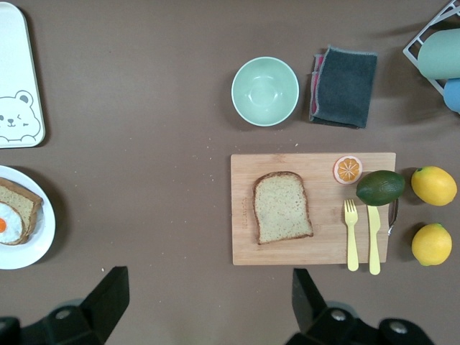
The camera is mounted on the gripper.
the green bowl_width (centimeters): 12.0
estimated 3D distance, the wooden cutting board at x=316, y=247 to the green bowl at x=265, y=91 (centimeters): 33.9
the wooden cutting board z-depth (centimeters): 58.7
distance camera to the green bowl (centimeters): 53.1
